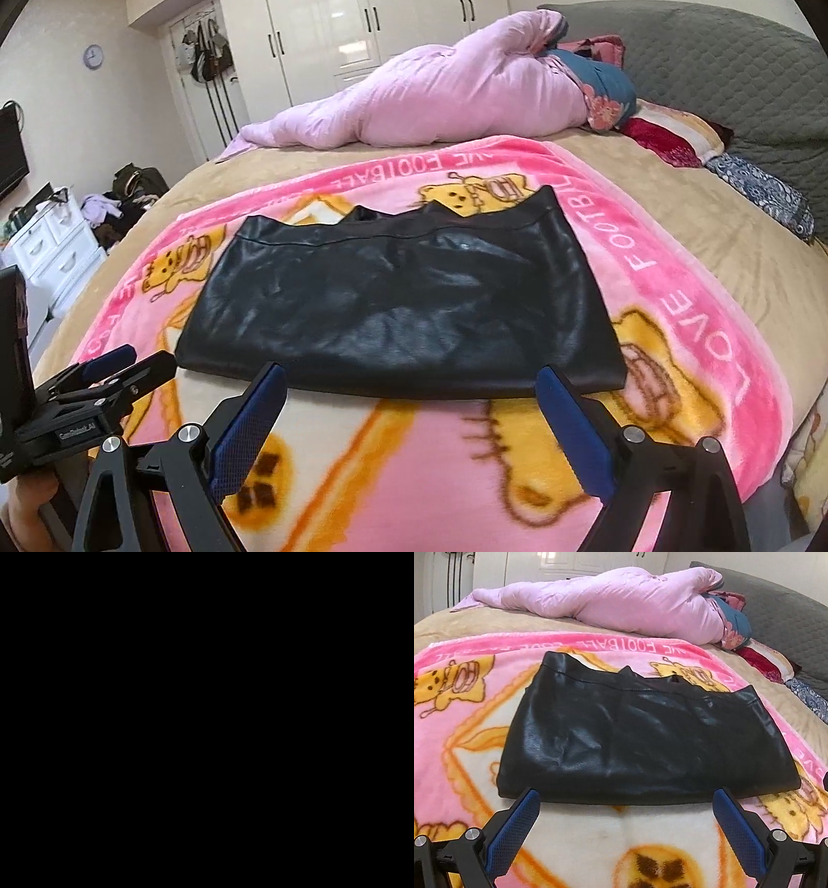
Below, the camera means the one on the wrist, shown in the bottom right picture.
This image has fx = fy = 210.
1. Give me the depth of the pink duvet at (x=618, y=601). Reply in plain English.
The pink duvet at (x=618, y=601) sits 739 millimetres from the camera.
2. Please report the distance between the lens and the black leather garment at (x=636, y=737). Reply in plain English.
Seen from the camera, the black leather garment at (x=636, y=737) lies at a depth of 267 millimetres.
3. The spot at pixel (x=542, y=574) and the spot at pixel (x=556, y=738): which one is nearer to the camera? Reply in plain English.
Between the spot at pixel (x=556, y=738) and the spot at pixel (x=542, y=574), the nearer to the camera turns out to be the spot at pixel (x=556, y=738).
